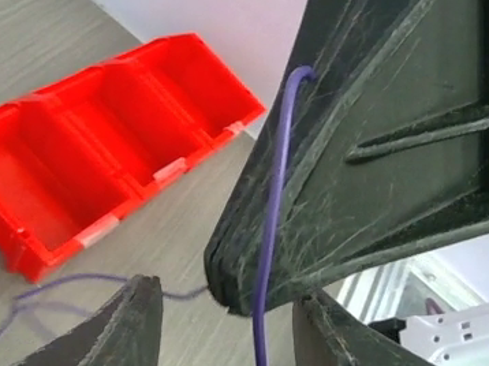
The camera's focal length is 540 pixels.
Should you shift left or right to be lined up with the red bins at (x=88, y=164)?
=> left
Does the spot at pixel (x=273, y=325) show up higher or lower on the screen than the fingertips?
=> lower
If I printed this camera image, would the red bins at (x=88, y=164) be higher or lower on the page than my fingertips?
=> higher
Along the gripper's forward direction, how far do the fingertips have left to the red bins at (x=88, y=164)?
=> roughly 12.2 in
